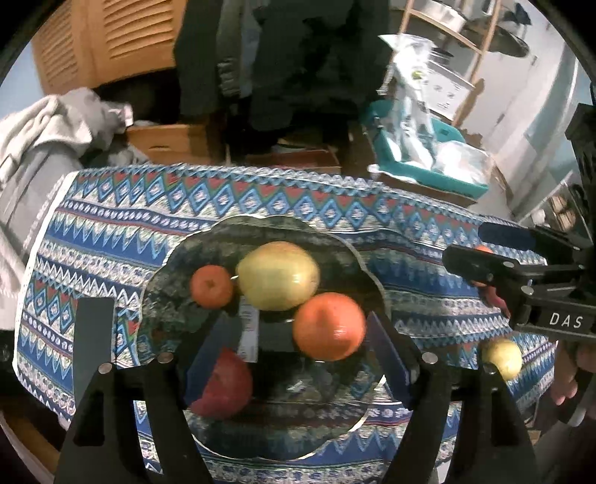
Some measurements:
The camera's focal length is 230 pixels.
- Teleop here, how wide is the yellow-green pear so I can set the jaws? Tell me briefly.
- The yellow-green pear: about 75 mm.
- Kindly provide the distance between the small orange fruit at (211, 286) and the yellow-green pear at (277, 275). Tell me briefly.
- approx 67 mm
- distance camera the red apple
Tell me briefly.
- 153 mm, roughly.
